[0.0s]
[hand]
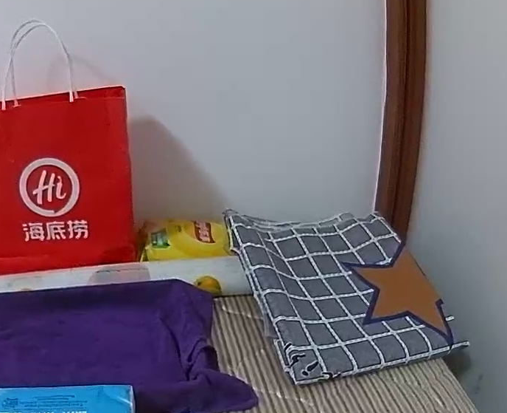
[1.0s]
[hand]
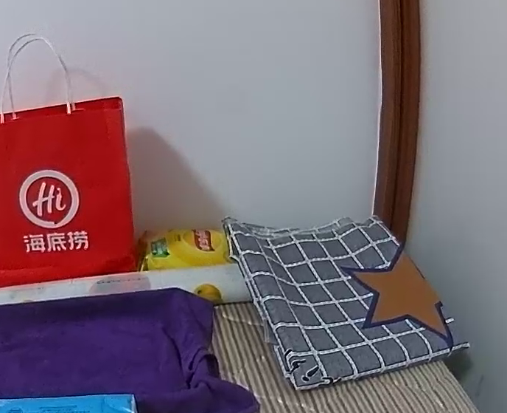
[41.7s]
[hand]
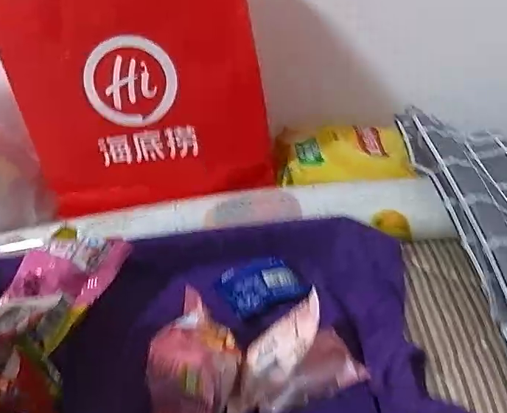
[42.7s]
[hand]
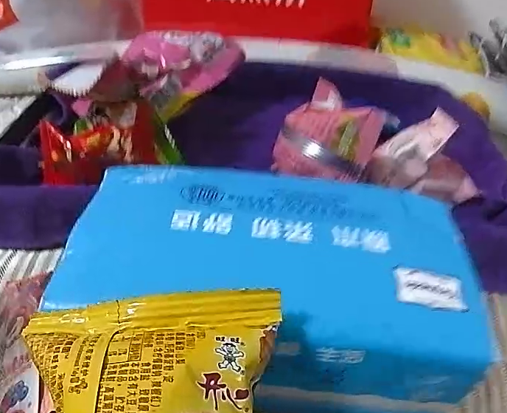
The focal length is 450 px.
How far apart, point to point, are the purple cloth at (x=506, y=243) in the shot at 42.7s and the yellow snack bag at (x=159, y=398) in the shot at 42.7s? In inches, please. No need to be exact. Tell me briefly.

roughly 8 in

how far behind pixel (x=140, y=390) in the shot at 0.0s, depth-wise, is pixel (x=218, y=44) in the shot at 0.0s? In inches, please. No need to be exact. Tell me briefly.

Approximately 12 in.

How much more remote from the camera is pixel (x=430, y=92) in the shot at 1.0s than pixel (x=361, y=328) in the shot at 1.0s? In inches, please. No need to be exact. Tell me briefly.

7 in farther.

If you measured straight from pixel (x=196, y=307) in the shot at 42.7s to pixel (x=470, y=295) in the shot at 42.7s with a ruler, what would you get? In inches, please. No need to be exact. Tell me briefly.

That's roughly 4 in.

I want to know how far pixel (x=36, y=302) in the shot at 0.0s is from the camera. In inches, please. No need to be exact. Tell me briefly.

21 in.

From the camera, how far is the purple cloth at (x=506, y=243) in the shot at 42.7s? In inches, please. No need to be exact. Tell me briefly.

The purple cloth at (x=506, y=243) in the shot at 42.7s sits about 8 in away.

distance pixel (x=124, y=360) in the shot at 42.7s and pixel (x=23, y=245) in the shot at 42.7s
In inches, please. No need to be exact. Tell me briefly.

Roughly 6 in.

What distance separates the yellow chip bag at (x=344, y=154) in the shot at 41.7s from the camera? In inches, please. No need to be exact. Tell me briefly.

Estimated at 18 in.

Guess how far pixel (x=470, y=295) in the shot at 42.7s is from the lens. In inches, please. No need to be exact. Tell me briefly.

It's roughly 6 in from the lens.

